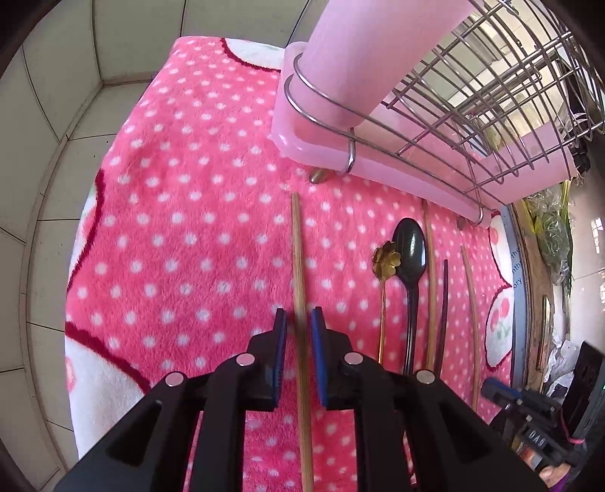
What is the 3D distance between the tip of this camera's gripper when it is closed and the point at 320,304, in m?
0.019

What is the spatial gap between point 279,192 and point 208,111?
0.087 meters

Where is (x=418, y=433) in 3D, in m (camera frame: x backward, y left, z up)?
(-0.047, -0.035, -0.052)

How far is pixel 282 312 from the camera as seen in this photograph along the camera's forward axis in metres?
0.116

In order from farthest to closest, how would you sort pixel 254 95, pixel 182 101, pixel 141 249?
pixel 254 95, pixel 182 101, pixel 141 249

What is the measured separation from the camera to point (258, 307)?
0.129 m

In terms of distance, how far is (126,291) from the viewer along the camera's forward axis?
9.9cm

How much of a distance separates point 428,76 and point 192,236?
1115 mm

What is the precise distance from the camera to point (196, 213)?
0.127m

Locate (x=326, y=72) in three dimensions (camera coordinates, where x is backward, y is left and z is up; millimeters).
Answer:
(-95, -14, 98)

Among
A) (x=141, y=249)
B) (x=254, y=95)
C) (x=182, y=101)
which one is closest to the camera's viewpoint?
(x=141, y=249)

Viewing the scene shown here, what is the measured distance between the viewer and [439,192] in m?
0.169

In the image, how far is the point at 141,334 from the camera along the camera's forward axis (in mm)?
98

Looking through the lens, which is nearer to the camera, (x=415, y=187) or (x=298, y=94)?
(x=298, y=94)

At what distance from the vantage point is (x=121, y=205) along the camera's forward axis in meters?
0.106

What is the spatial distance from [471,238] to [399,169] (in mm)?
171

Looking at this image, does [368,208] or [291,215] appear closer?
[291,215]

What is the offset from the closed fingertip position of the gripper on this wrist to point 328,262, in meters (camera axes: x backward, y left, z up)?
(-0.022, -0.019, 0.031)

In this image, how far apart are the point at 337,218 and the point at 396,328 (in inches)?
3.69

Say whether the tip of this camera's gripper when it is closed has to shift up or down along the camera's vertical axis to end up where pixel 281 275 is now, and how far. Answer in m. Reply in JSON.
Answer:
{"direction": "up", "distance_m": 0.024}

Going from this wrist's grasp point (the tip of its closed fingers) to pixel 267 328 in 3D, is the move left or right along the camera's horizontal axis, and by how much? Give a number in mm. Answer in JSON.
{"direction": "left", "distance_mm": 19}

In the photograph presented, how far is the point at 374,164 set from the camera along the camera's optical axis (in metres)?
0.146

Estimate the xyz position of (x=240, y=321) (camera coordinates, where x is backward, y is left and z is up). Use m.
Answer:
(-0.123, 0.033, -0.036)

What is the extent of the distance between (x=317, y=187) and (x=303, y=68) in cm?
8.7

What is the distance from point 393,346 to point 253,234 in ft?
0.422

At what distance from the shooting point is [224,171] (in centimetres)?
14.0

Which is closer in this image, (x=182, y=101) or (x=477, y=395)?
(x=182, y=101)
